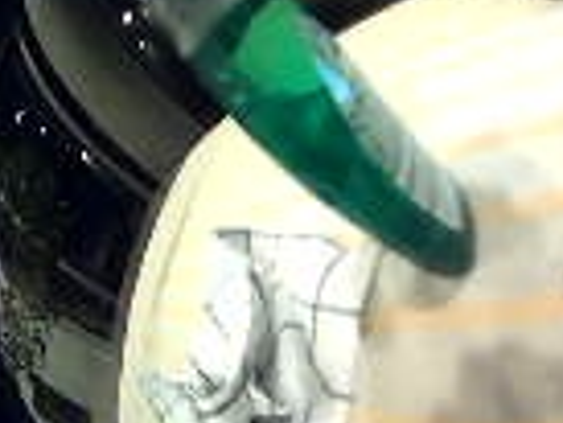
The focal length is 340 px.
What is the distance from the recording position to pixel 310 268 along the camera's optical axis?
0.274 m

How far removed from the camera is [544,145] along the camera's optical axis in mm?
157

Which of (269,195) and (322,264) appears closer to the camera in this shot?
(322,264)

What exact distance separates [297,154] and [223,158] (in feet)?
1.601

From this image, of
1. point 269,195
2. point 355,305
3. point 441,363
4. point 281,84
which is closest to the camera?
point 281,84

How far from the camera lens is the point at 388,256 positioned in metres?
0.221

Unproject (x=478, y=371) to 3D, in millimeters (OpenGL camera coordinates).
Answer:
(88, -86, -141)

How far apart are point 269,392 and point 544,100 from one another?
11.79 inches

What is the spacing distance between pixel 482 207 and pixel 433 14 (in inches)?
11.82

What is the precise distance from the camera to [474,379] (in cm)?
14.2

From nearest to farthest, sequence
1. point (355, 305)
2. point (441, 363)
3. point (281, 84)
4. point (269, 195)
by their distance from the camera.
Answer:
point (281, 84)
point (441, 363)
point (355, 305)
point (269, 195)

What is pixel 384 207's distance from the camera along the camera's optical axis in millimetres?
135

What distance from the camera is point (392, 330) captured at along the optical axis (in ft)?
0.637

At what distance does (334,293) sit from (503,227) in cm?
12.7

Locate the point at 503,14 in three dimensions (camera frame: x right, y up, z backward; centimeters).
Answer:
(19.8, 20.4, -24.6)

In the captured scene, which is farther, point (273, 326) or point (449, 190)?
point (273, 326)

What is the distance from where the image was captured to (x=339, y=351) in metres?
0.218

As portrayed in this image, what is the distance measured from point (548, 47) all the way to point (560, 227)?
0.547 ft

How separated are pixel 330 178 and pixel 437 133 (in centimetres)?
15.2

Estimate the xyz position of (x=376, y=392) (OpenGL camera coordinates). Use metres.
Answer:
(0.044, -0.109, -0.187)

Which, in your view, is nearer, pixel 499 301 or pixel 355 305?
pixel 499 301

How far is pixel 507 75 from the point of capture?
20.6cm

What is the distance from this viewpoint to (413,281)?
7.74 inches
